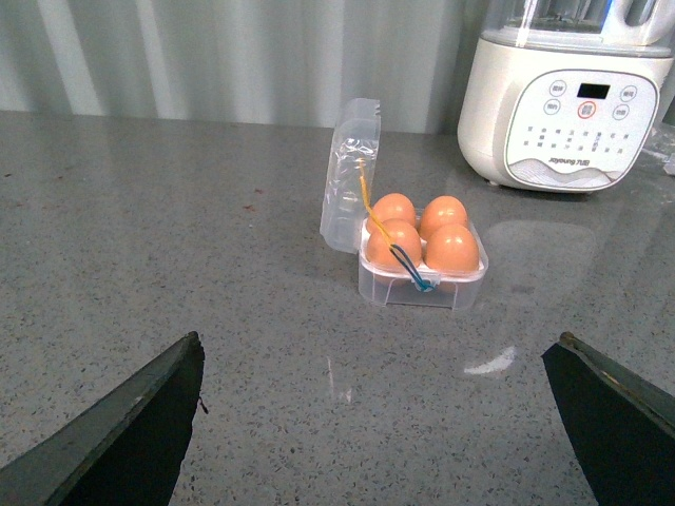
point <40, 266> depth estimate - 35.5 cm.
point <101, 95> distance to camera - 73.8 cm.
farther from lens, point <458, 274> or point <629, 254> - Point <629, 254>.
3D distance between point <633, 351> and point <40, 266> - 47.5 cm.
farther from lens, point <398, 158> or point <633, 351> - Point <398, 158>.
